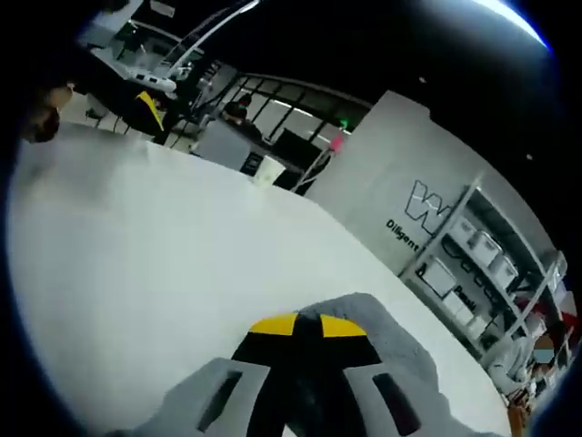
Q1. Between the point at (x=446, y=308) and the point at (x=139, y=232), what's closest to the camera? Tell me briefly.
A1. The point at (x=139, y=232).

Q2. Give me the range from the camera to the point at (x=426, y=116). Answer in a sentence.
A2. Its depth is about 1.92 m.

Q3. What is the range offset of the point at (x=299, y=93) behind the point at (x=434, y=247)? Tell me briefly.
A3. Just about 2.12 m.

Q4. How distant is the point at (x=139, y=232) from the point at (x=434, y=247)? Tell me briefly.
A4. Looks like 1.91 m.

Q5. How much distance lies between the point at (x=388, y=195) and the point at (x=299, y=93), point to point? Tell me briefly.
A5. Around 3.10 m.

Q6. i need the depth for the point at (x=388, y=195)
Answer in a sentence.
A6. It's roughly 2.28 m from the lens.

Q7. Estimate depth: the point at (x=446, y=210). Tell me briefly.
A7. Depth: 1.89 m.

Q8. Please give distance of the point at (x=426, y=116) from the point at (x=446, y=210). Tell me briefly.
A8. Somewhere around 1.33 m.

